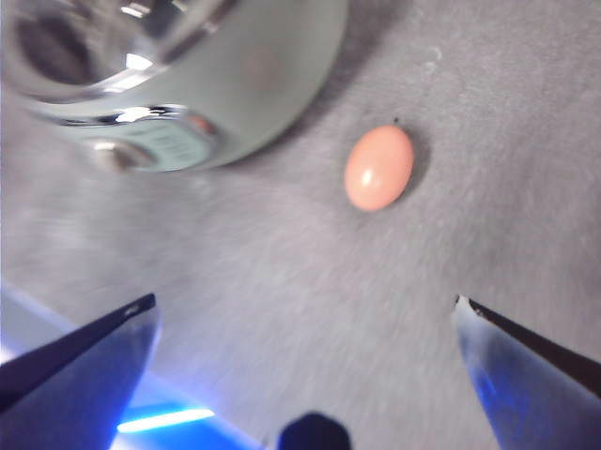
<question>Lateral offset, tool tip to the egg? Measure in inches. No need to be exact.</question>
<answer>right: 2</answer>
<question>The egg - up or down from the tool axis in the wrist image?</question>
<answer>up</answer>
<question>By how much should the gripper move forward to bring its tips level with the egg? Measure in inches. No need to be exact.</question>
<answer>6</answer>
